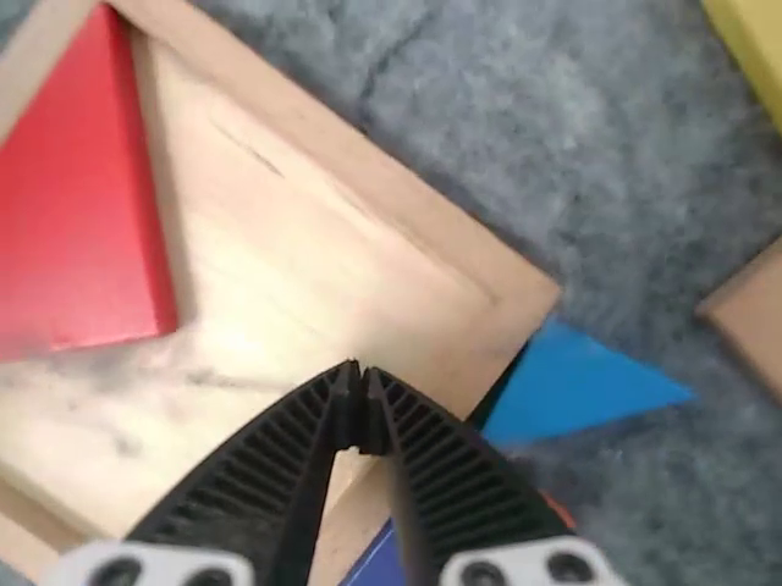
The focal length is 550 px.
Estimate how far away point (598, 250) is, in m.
0.122
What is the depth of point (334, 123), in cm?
11.6
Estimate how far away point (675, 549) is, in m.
0.127
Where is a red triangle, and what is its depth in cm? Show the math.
Pixel: (86, 281)
Edge pixels: (47, 79), (89, 344)
Size in pixels = √((89 − 47)² + (344 − 79)²) = 268 px
Real size ≈ 5.7 cm
Depth = focal length × real size ÷ size in pixels = 550 × 5.7 ÷ 268 = 11.7 cm
